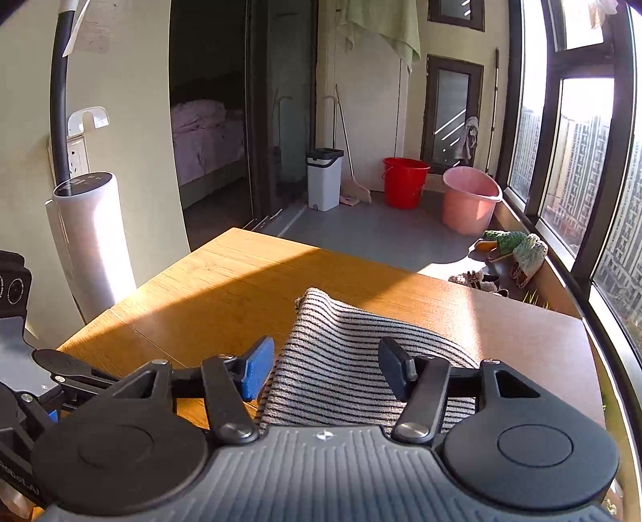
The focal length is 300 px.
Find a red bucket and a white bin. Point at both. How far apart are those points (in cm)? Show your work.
Red bucket: at (403, 181), depth ≈ 193.4 cm
White bin: at (324, 179), depth ≈ 184.2 cm
Gap across the image ≈ 54.0 cm
Depth gap = 193.4 - 184.2 = 9.2 cm
Straight-line distance = √(gap across the image² + depth gap²) = √(54.0² + 9.2²) = 54.8 cm
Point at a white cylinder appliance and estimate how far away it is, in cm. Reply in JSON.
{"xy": [92, 249], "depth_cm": 32.3}
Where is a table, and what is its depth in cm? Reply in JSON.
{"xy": [241, 289], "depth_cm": 37.3}
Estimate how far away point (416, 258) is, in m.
1.522
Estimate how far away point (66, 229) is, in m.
0.292
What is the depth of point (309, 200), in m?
1.986
